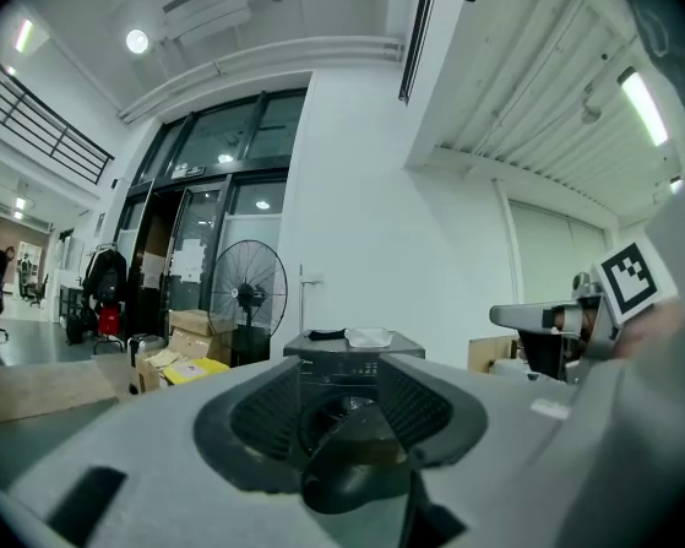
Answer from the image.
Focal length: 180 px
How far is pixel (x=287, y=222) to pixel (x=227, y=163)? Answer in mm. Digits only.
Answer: 1497
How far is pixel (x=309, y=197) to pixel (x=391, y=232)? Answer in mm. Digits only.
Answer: 815
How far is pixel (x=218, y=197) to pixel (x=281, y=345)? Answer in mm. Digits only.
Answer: 1924
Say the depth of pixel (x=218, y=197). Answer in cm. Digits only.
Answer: 192.9
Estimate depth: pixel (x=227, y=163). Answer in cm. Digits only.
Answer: 198.0
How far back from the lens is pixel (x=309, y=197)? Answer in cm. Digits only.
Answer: 162.2
